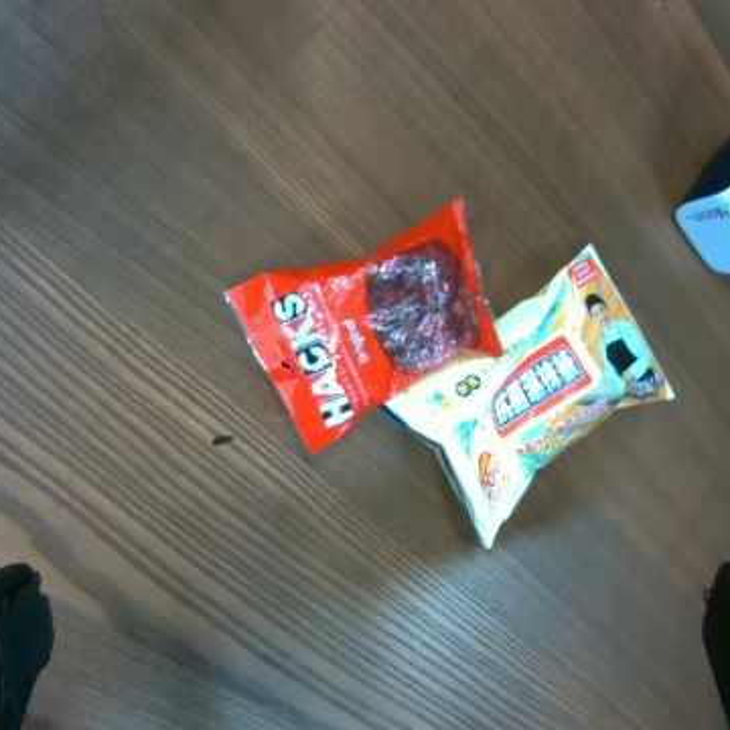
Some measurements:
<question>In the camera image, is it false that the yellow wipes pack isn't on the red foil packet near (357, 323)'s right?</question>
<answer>yes</answer>
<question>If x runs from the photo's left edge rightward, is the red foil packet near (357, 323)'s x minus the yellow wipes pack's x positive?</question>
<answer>no</answer>
